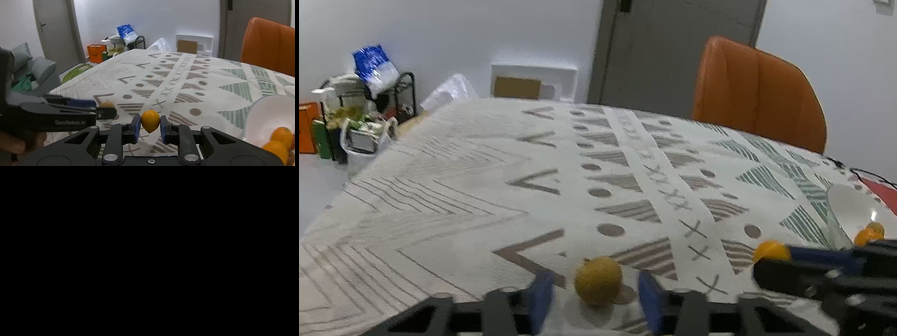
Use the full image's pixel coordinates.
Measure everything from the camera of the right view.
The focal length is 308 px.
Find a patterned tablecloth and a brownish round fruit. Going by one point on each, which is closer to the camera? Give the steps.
Patterned tablecloth: pixel (456, 185), depth ≈ 22.7 cm
Brownish round fruit: pixel (599, 280), depth ≈ 15.5 cm
Depths: 15.5 < 22.7
Closer to the camera: brownish round fruit
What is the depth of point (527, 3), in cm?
126.4
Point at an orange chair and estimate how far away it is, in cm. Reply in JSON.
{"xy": [756, 94], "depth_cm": 69.4}
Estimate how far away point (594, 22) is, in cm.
135.5
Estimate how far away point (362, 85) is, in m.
1.22
